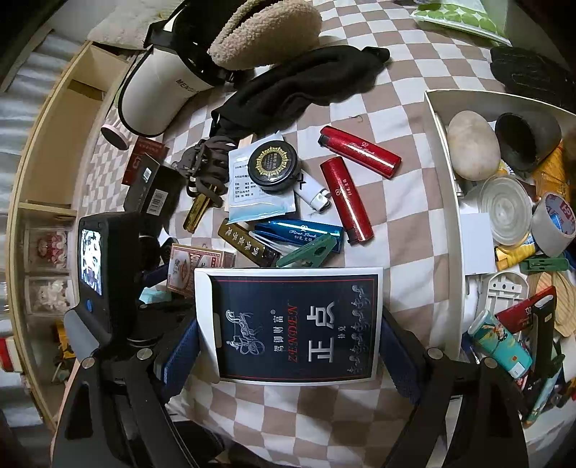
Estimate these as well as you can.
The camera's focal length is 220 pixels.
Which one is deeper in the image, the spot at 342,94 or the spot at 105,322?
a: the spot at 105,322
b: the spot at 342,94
b
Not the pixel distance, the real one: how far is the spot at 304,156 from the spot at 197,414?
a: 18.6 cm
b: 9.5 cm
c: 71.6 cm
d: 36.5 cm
d
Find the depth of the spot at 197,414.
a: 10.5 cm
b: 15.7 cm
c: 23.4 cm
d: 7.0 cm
c
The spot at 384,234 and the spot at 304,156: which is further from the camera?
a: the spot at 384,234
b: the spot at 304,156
b
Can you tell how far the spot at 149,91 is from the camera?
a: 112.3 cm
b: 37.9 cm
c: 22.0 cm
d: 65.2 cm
c
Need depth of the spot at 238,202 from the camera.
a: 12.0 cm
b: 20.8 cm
b
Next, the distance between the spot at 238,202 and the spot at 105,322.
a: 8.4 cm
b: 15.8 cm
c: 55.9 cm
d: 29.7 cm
b
